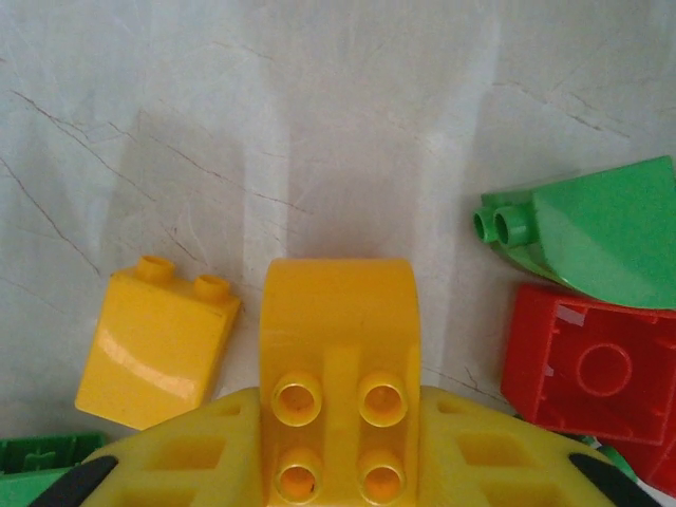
Operator: Would you say the spot at (48, 78) is behind the spot at (360, 391), depth-wise, from the camera's view?
Options: No | Yes
Robot: Yes
Operator: Would you say the spot at (599, 66) is behind the spot at (256, 401), depth-wise, from the camera's view?
Options: No | Yes
Robot: Yes
Operator: Would you say the spot at (295, 271) is behind the spot at (30, 100), depth-wise, from the camera's view?
Options: No | Yes
Robot: No
Operator: What's the z-distance of the spot at (620, 196) from the camera?
Options: 4.1 cm | 8.3 cm
Robot: 8.3 cm
Operator: How far does the spot at (30, 100) sit from the spot at (295, 271)?
Options: 5.4 cm | 3.2 cm | 9.3 cm | 15.9 cm
Robot: 9.3 cm
Operator: I'm wondering how far the spot at (48, 78) is from the spot at (599, 66).
Options: 15.0 cm | 29.8 cm
Robot: 15.0 cm
